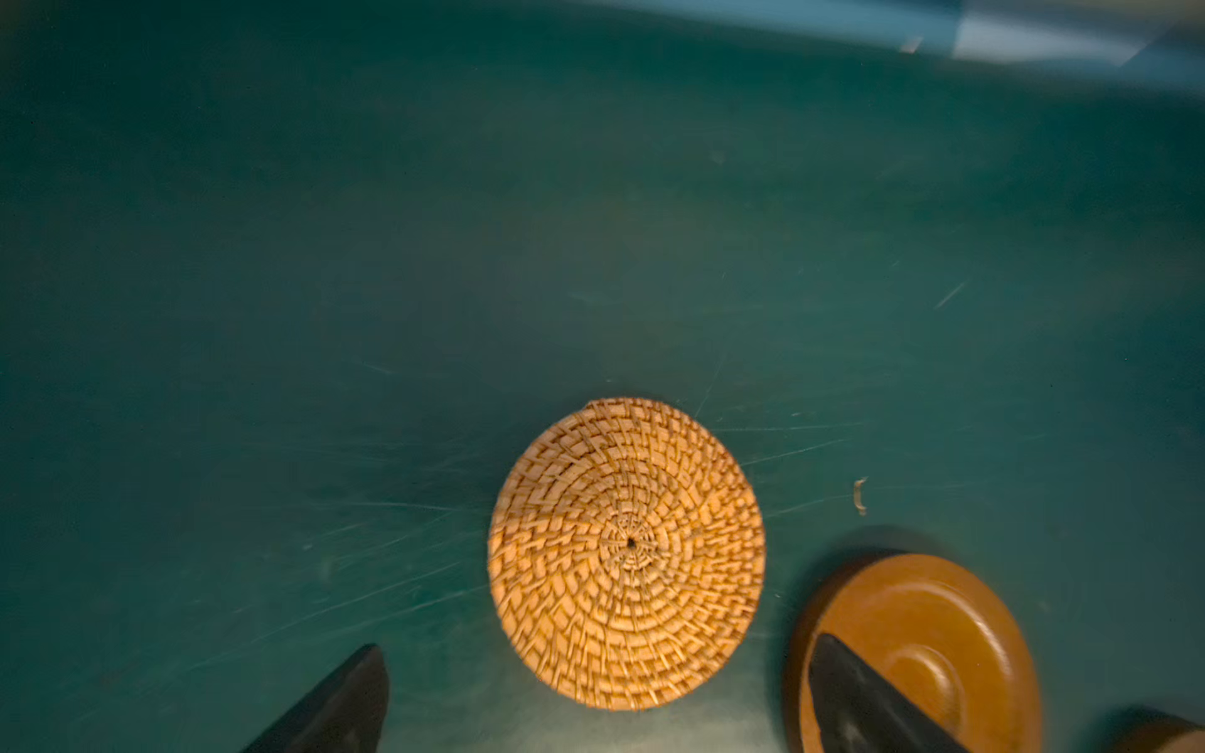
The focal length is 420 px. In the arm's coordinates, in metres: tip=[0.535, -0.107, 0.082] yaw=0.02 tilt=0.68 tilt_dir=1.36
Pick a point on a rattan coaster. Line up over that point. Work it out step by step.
Rattan coaster: at (626, 554)
Spot straight below the gripper: (561, 595)
Error right in the image: about 0.024 m
Error up in the image: about 0.013 m
Image right, in the arm's axes = (cos(yaw), sin(yaw)) = (cos(0.02), sin(0.02)) = (1.000, 0.020)
Image up, in the arm's axes = (-sin(yaw), cos(yaw)) = (-0.020, 1.000)
Move = error right * image right + error up * image up = 0.024 * (1.000, 0.020) + 0.013 * (-0.020, 1.000) = (0.024, 0.013) m
New position = tip + move = (0.535, -0.107) + (0.024, 0.013) = (0.559, -0.094) m
Length of the move = sqrt(0.024^2 + 0.013^2) = 0.027 m
Lined up before the move (within 0.02 m)? 0.027 >= 0.02, so no
